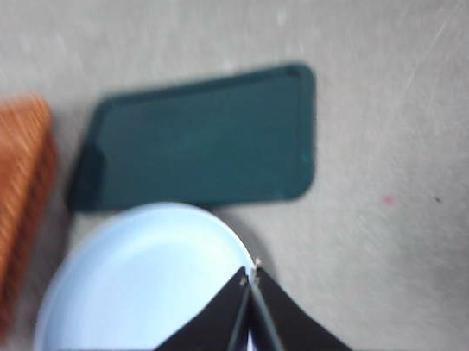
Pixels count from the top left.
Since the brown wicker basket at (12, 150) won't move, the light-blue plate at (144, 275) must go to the left in the image to meet it.
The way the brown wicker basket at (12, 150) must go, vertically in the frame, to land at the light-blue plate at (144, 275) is down.
